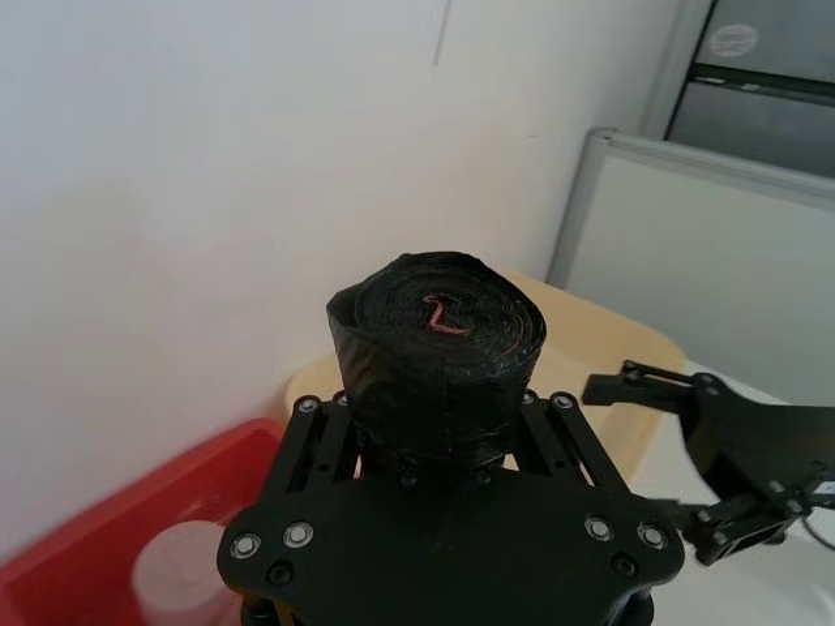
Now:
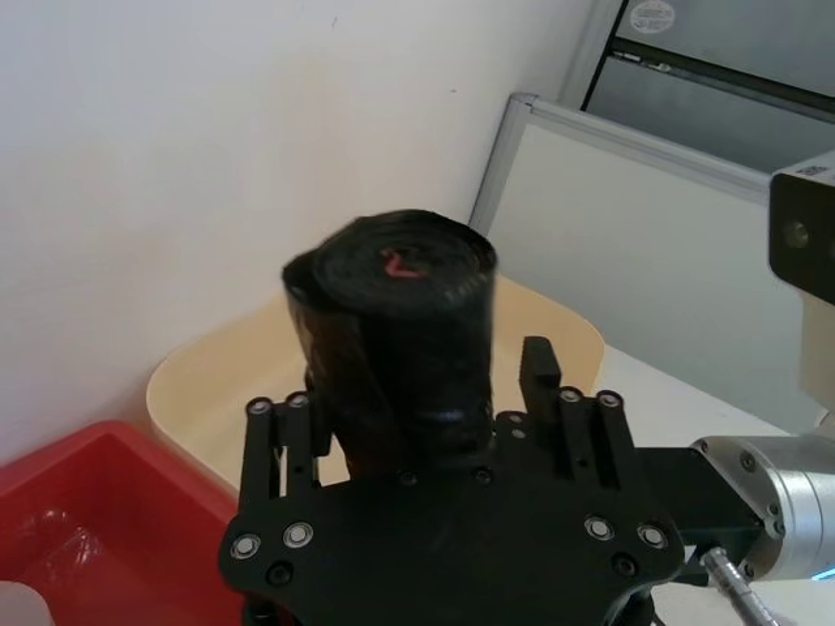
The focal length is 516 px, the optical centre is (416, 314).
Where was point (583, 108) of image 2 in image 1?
[667, 133]
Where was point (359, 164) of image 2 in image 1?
[451, 206]
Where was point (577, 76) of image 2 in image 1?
[659, 103]
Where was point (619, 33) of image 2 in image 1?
[699, 59]
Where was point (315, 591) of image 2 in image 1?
on the gripper
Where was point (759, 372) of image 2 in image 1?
out of view
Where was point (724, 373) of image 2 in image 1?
[828, 391]
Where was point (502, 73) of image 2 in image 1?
[580, 112]
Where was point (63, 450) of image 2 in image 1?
[231, 438]
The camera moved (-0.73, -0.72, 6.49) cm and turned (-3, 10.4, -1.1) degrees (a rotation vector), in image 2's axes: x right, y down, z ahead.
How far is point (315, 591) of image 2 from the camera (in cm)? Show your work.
In image 1: it moves with the camera, so can't triangulate
Depth ~ 10.2 cm
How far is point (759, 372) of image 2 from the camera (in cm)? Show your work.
In image 1: out of view, so can't triangulate
Depth ~ 61.5 cm
